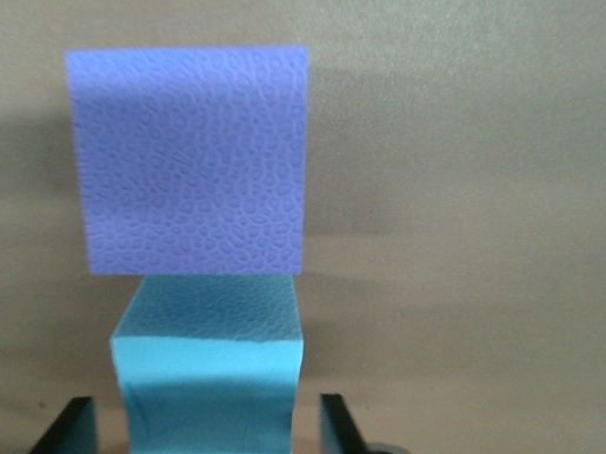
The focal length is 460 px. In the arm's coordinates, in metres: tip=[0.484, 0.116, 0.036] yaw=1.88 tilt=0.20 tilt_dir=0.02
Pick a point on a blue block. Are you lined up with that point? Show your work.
Blue block: at (210, 399)
Going straight down, the gripper lands at: (208, 413)
Gap right in the picture: about 0.003 m
Gap up in the picture: about 0.021 m
Picture right, in the arm's axes = (cos(yaw), sin(yaw)) = (cos(1.88), sin(1.88)) = (-0.304, 0.953)
Picture up, in the arm's axes = (-sin(yaw), cos(yaw)) = (-0.953, -0.304)
Move = gap right * picture right + gap up * picture up = 0.003 * (-0.304, 0.953) + 0.021 * (-0.953, -0.304) = (-0.021, -0.004) m
Target = tip + move = (0.484, 0.116) + (-0.021, -0.004) = (0.463, 0.112) m
Distance to move = sqrt((-0.021)^2 + (-0.004)^2) = 0.021 m
Lined up (within 0.02 m)? 0.021 >= 0.02, so no
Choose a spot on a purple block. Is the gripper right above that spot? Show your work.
Purple block: at (188, 159)
Going straight down, the gripper lands at: (208, 413)
Gap right in the picture: about 0.000 m
Gap up in the picture: about 0.092 m
Picture right, in the arm's axes = (cos(yaw), sin(yaw)) = (cos(1.88), sin(1.88)) = (-0.304, 0.953)
Picture up, in the arm's axes = (-sin(yaw), cos(yaw)) = (-0.953, -0.304)
Move = gap right * picture right + gap up * picture up = 0.000 * (-0.304, 0.953) + 0.092 * (-0.953, -0.304) = (-0.088, -0.028) m
Target = tip + move = (0.484, 0.116) + (-0.088, -0.028) = (0.396, 0.088) m
Distance to move = sqrt((-0.088)^2 + (-0.028)^2) = 0.092 m
Lined up (within 0.02 m)? 0.092 >= 0.02, so no
